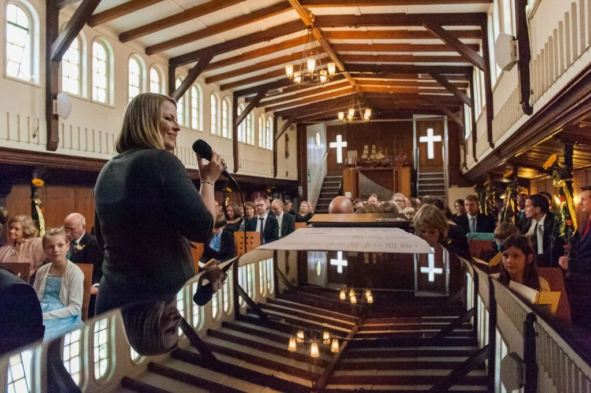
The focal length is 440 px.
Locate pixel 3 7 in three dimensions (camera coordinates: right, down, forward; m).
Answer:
(-4.65, -3.01, 6.97)

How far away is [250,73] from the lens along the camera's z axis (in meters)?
12.9

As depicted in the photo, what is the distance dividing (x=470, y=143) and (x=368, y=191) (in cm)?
503

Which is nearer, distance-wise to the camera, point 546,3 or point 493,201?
point 546,3

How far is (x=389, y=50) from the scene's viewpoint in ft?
35.0

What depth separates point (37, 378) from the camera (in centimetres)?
48

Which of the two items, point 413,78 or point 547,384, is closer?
point 547,384

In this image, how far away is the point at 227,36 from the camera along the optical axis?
10031mm

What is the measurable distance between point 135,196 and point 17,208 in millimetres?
8019

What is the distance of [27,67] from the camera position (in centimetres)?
739

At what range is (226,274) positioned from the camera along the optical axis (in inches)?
50.7

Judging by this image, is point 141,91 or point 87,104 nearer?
point 87,104

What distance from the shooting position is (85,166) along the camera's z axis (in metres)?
8.30

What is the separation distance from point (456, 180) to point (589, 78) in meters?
13.4

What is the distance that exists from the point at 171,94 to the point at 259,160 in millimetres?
5986

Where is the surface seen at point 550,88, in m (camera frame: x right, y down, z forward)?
(2.74, -1.16, 4.71)

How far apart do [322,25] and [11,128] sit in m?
6.21

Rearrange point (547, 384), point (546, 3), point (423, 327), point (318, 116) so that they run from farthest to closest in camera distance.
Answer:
point (318, 116)
point (546, 3)
point (423, 327)
point (547, 384)

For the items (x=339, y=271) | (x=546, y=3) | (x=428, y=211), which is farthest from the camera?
(x=546, y=3)

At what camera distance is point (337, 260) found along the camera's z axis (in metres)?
1.41

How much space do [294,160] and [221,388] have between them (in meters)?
19.2

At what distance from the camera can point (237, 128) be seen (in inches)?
557

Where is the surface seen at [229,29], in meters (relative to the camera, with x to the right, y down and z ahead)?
(-1.40, -3.55, 9.30)
